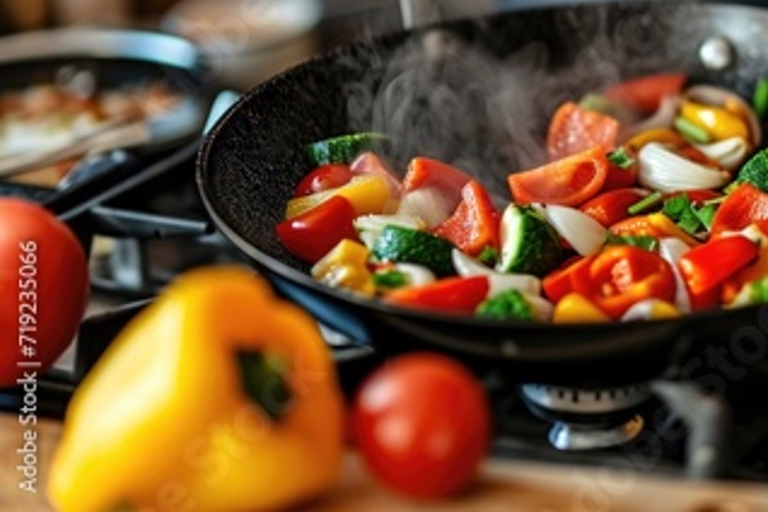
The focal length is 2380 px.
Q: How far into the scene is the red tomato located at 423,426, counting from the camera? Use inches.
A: about 27.4 in
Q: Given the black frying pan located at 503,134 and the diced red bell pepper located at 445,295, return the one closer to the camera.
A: the diced red bell pepper
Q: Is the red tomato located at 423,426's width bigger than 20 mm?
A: yes
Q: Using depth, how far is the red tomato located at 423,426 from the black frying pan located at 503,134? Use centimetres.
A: about 29.3 cm
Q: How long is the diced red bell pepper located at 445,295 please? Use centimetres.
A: about 3.4 cm
